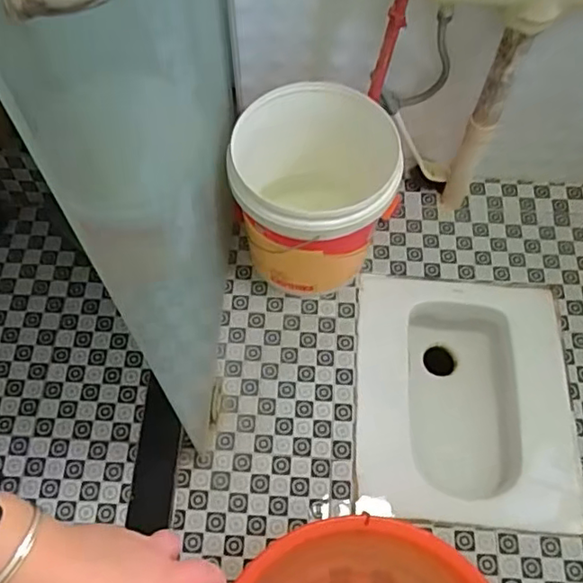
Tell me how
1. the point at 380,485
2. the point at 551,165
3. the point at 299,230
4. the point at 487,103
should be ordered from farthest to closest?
the point at 551,165 → the point at 380,485 → the point at 487,103 → the point at 299,230

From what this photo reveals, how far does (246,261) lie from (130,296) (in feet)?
0.91

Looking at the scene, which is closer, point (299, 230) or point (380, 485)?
point (299, 230)

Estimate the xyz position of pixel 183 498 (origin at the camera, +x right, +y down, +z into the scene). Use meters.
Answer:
(-0.205, 0.392, 1.097)

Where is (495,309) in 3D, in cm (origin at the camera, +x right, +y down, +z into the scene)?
(44.8, 4.3, 132.1)

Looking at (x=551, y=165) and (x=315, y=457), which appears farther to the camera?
(x=551, y=165)

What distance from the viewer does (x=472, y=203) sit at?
4.690ft

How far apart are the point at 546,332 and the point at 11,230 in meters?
1.23

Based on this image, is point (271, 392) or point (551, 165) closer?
point (271, 392)

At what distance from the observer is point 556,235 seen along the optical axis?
1.40 meters

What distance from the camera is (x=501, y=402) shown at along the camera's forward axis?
50.56 inches

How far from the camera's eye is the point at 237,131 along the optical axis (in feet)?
3.70

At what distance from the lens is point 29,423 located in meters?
1.15

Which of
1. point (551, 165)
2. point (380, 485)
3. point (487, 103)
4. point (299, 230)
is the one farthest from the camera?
point (551, 165)

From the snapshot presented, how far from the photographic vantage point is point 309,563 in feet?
3.34

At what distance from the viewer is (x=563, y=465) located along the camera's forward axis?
114.2 centimetres

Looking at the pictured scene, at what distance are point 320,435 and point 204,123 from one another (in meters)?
0.62

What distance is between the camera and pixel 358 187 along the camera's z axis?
1264 millimetres

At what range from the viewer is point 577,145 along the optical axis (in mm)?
1356

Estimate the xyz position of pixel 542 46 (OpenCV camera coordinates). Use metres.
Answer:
(0.444, -0.433, 1.096)

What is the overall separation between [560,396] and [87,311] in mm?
1003

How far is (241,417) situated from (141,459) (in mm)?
209

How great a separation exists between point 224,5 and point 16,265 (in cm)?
71.8
